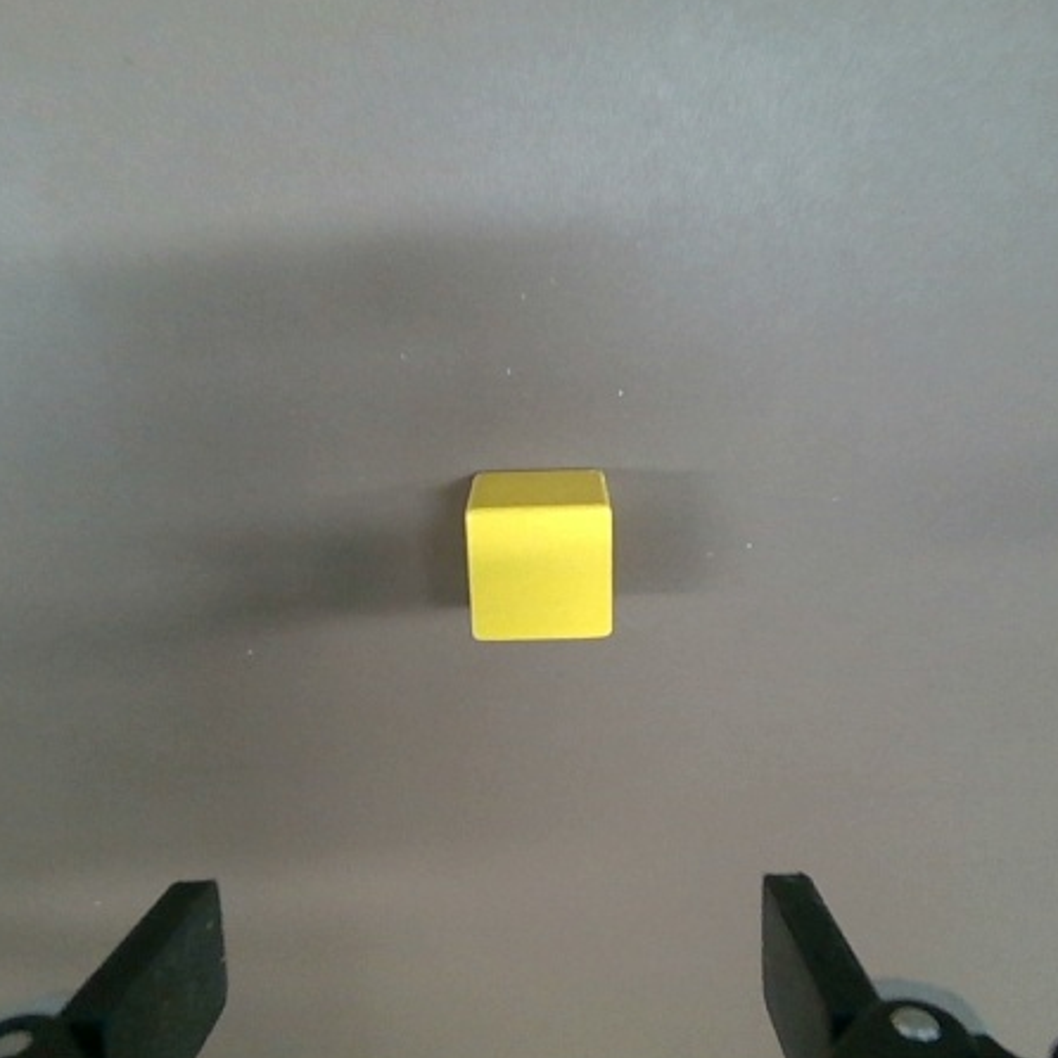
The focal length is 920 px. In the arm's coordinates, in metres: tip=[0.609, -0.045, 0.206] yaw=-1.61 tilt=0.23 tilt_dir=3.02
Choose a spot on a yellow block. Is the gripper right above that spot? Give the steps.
Yellow block: at (534, 525)
Where the gripper would land: (526, 567)
Offset right in the picture: about 0.003 m
Offset up in the picture: about 0.015 m
Picture right, in the arm's axes = (cos(yaw), sin(yaw)) = (cos(-1.61), sin(-1.61)) = (-0.039, -0.999)
Picture up, in the arm's axes = (-sin(yaw), cos(yaw)) = (0.999, -0.039)
Move = offset right * picture right + offset up * picture up = 0.003 * (-0.039, -0.999) + 0.015 * (0.999, -0.039) = (0.015, -0.004) m
New position = tip + move = (0.609, -0.045) + (0.015, -0.004) = (0.624, -0.049) m
Length of the move = sqrt(0.015^2 + (-0.004)^2) = 0.016 m
Lined up (within 0.02 m)? 0.016 < 0.02, so yes
